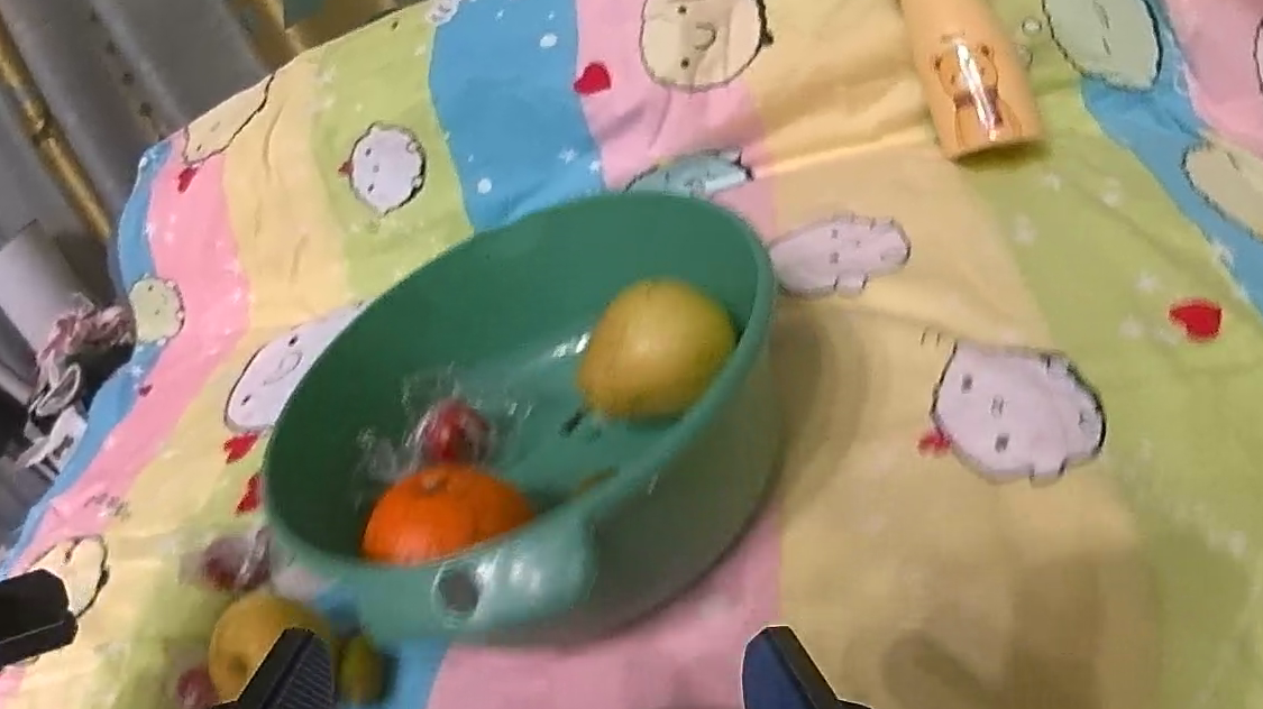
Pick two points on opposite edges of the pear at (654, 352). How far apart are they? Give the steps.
Actual size: about 6.2 cm
Edge pixels: (611, 418), (697, 289)
Size in the image = sqrt((697 - 611)^2 + (418 - 289)^2) = 155 px
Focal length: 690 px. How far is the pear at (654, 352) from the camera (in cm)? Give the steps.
Depth = focal length * actual size / size in the image = 690 * 6.2 / 155 = 27.6 cm
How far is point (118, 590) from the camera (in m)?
0.396
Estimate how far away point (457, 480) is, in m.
0.246
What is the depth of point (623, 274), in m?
0.310
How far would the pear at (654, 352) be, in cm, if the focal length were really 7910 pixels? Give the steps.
Depth = focal length * actual size / size in the image = 7910 * 6.2 / 155 = 316.4 cm
